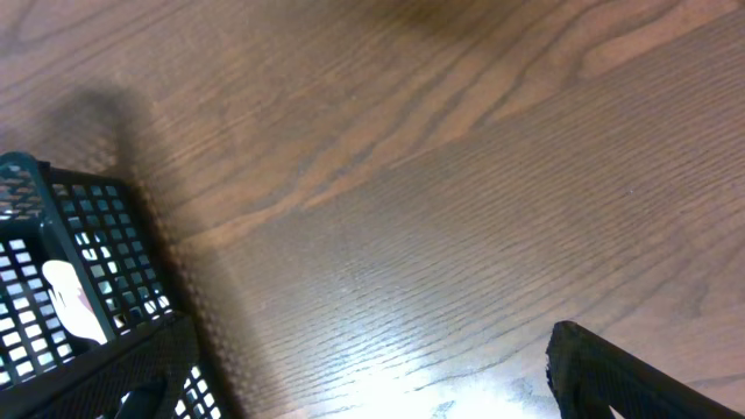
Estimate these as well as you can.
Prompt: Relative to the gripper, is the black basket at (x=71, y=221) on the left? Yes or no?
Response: Yes.

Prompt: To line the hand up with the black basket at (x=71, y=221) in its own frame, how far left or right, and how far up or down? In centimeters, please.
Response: left by 20.1, then down by 4.2

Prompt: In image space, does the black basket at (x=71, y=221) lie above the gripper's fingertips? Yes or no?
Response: Yes.

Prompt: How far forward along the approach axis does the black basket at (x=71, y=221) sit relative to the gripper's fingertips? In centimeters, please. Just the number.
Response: 15.2

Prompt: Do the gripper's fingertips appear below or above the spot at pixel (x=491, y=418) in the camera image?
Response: Above.

